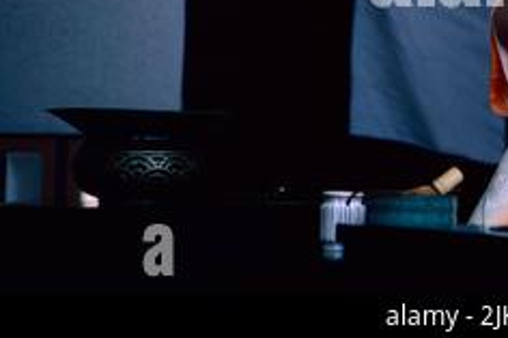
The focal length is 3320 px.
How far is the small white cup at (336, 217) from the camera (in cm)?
929.7
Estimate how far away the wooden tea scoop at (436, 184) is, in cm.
881.2
